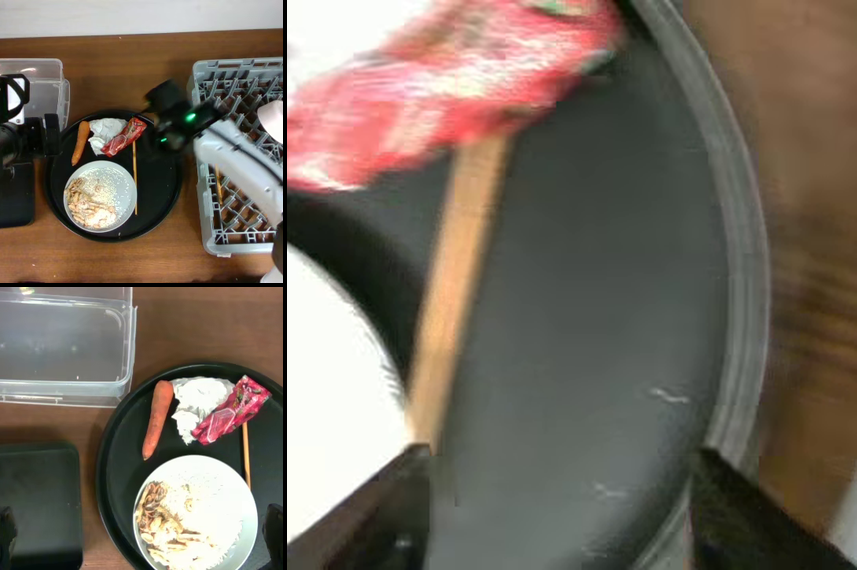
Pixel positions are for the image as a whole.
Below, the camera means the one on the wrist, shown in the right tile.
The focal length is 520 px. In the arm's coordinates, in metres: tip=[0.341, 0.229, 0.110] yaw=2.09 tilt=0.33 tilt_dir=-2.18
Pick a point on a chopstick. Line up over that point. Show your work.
Chopstick: at (452, 271)
Going straight down, the gripper lands at: (595, 333)
Offset right in the image ≈ -0.059 m
Offset up in the image ≈ 0.024 m
Image right, in the arm's axes = (cos(yaw), sin(yaw)) = (cos(2.09), sin(2.09)) = (-0.496, 0.868)
Image up, in the arm's axes = (-sin(yaw), cos(yaw)) = (-0.868, -0.496)
Move = offset right × image right + offset up × image up = -0.059 × (-0.496, 0.868) + 0.024 × (-0.868, -0.496) = (0.008, -0.063) m
New position = tip + move = (0.341, 0.229) + (0.008, -0.063) = (0.349, 0.166) m
Distance to move = √(0.008² + (-0.063)²) = 0.064 m
Already lined up (within 0.02 m)? 0.064 ≥ 0.02, so no
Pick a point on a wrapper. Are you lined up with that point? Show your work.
Wrapper: at (430, 87)
Going straight down, the gripper lands at: (595, 333)
Offset right in the image ≈ -0.059 m
Offset up in the image ≈ 0.092 m
Image right, in the arm's axes = (cos(yaw), sin(yaw)) = (cos(2.09), sin(2.09)) = (-0.496, 0.868)
Image up, in the arm's axes = (-sin(yaw), cos(yaw)) = (-0.868, -0.496)
Move = offset right × image right + offset up × image up = -0.059 × (-0.496, 0.868) + 0.092 × (-0.868, -0.496) = (-0.051, -0.097) m
New position = tip + move = (0.341, 0.229) + (-0.051, -0.097) = (0.290, 0.132) m
Distance to move = √((-0.051)² + (-0.097)²) = 0.110 m
Lined up (within 0.02 m)? 0.110 ≥ 0.02, so no
